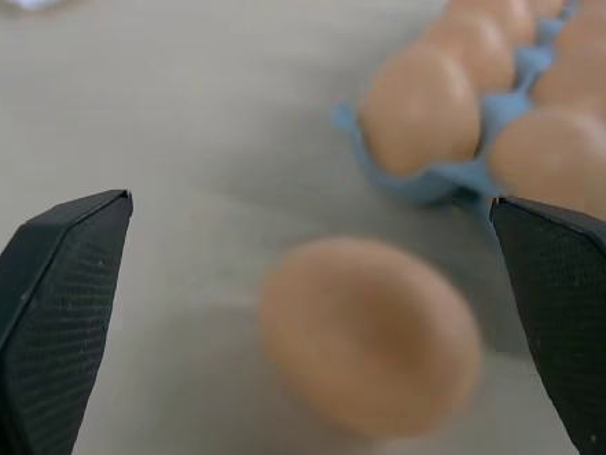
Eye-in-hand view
<question>How wide is the egg, for grasping purposes (cm)? Leave out the unit.</question>
<answer>4.5</answer>
<question>Looking at this photo, what's the depth of the egg (cm)? Leave out the unit.</question>
<answer>10.4</answer>
